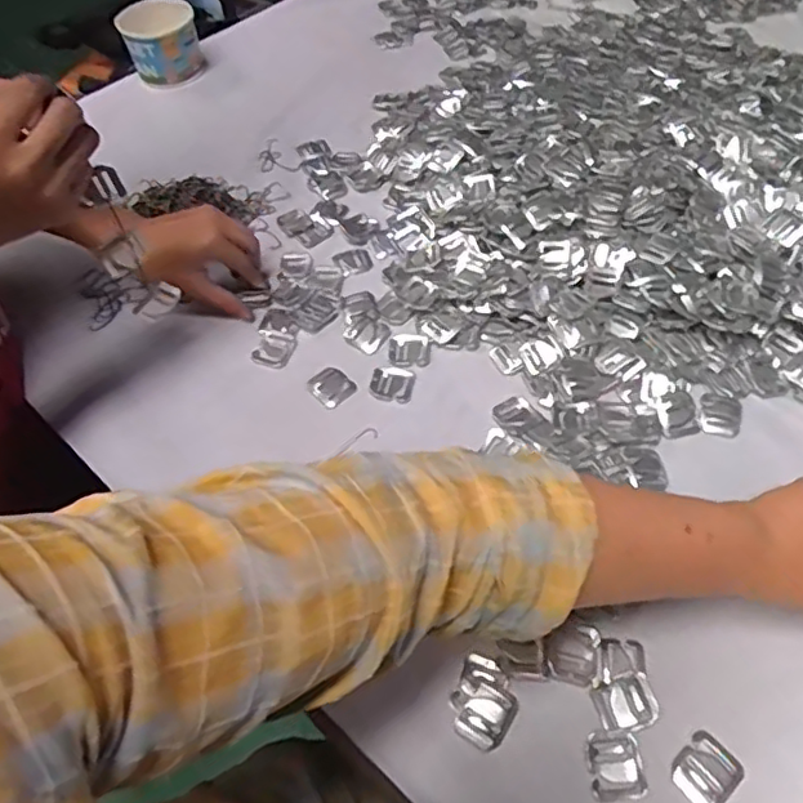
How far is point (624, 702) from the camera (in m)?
0.43
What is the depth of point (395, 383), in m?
0.59
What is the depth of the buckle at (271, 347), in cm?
62.5
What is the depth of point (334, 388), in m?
0.59
